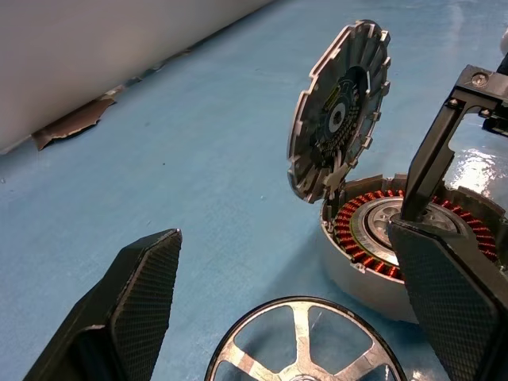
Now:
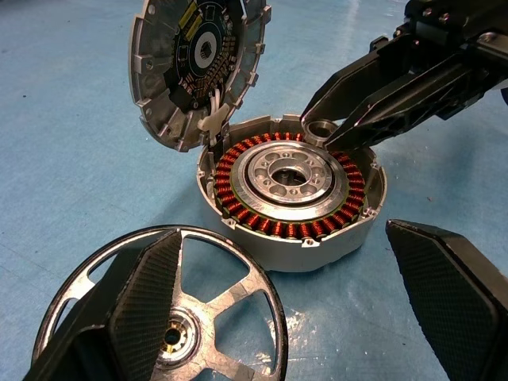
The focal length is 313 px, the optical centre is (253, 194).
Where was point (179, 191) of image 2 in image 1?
[296, 250]
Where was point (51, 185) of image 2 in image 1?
[190, 244]
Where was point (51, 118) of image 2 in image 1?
[184, 181]
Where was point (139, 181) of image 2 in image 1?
[260, 240]
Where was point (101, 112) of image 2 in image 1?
[223, 173]
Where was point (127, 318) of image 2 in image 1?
on the gripper
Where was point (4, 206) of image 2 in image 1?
hidden
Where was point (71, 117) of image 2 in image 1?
[199, 179]
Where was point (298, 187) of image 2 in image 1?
hidden
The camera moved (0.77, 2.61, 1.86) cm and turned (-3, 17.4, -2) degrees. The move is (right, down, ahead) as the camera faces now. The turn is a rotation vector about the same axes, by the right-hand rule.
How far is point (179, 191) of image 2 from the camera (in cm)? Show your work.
In image 1: (296, 250)
Lens distortion: small
With the camera's turn undone = (296, 250) rotated by (3, -17.4, 2) degrees = (199, 233)
Shift in y = 233 - 191 = 42 px
Pixels from centre = 233 - 194 = 39 px
Depth = (focal length * move down - pixels from centre * move ahead) / shift = (313 * 2.61 - 39 * 1.86) / 42 = (816.93 - 72.54) / 42 = 744.39 / 42 = 17.7 cm
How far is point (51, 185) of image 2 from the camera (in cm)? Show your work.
In image 1: (190, 244)
Lens distortion: small
With the camera's turn undone = (190, 244) rotated by (3, -17.4, 2) degrees = (80, 228)
Shift in y = 228 - 185 = 43 px
Pixels from centre = 228 - 194 = 34 px
Depth = (focal length * move down - pixels from centre * move ahead) / shift = (313 * 2.61 - 34 * 1.86) / 43 = (816.93 - 63.24) / 43 = 753.69 / 43 = 17.5 cm
